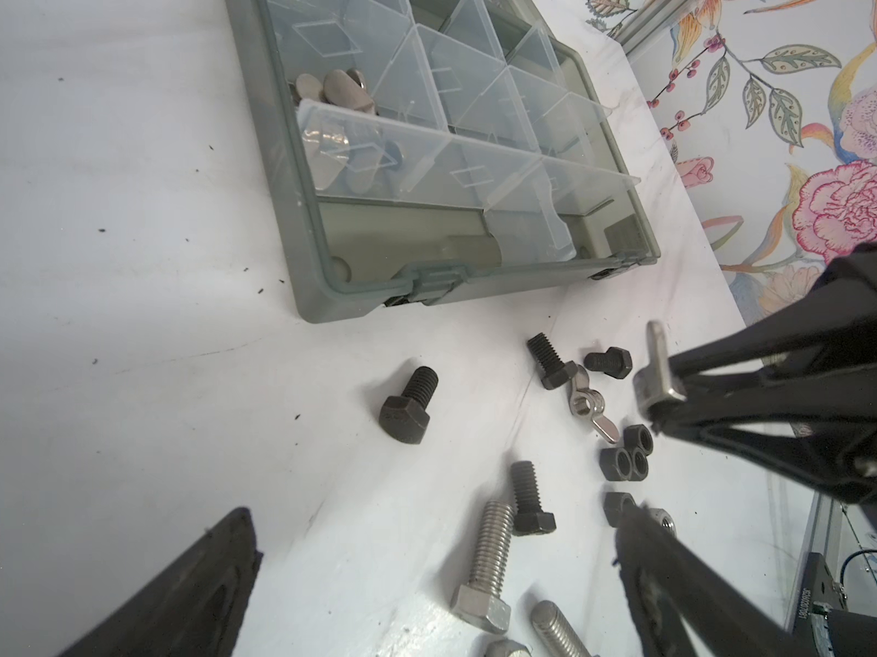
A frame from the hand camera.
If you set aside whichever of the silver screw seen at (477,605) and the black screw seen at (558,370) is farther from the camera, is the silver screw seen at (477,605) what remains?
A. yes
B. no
A
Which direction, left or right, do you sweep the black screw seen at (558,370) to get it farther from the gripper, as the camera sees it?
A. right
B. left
A
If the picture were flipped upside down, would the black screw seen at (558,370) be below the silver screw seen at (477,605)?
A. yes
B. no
A
